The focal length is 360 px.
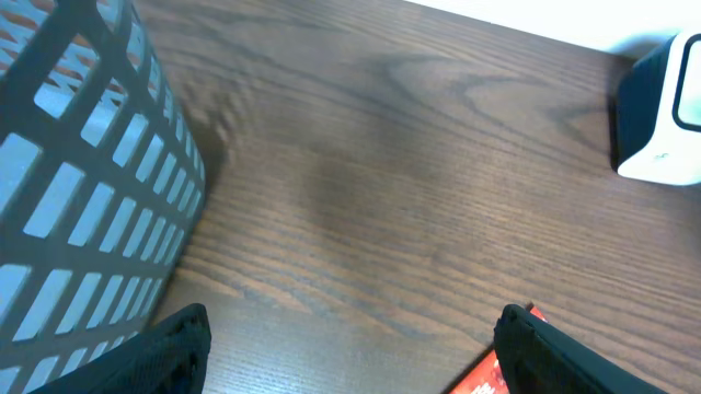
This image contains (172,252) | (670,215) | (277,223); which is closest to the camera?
(172,252)

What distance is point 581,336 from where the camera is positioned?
0.313 metres

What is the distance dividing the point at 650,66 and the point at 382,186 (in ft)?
0.903

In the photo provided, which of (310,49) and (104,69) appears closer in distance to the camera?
(104,69)

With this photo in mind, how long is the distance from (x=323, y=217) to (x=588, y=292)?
0.832 ft

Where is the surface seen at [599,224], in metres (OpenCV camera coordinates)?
(0.241, 0.028, 0.346)

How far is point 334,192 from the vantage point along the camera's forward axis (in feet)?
1.087

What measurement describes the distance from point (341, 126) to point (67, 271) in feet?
0.839

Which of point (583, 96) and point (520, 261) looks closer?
point (520, 261)

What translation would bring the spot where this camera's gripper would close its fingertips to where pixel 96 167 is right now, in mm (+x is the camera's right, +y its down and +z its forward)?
(-99, -45, 43)

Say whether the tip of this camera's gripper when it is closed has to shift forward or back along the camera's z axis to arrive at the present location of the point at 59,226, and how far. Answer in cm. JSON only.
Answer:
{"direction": "forward", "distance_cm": 3.2}

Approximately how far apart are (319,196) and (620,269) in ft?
0.962

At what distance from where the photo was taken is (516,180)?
1.155 ft

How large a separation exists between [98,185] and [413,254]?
0.245 meters

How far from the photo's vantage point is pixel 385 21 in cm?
39.5

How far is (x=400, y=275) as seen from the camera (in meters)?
0.314

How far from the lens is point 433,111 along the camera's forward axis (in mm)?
367

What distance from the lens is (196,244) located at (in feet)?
1.004

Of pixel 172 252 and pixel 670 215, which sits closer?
pixel 172 252

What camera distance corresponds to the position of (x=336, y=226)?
0.322 meters

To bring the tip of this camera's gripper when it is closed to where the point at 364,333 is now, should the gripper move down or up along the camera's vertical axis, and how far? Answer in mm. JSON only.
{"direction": "down", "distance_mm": 80}

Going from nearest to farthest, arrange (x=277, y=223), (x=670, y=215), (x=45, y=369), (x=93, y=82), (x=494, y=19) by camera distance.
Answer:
(x=93, y=82) < (x=45, y=369) < (x=277, y=223) < (x=670, y=215) < (x=494, y=19)

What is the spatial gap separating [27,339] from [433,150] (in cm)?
31.5

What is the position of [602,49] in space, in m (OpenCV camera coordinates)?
(0.290, -0.171, 0.409)

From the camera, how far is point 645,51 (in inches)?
15.71

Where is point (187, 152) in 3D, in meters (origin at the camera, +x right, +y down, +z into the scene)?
(-0.108, -0.029, 0.230)

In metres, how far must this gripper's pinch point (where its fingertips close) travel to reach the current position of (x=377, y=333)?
0.220
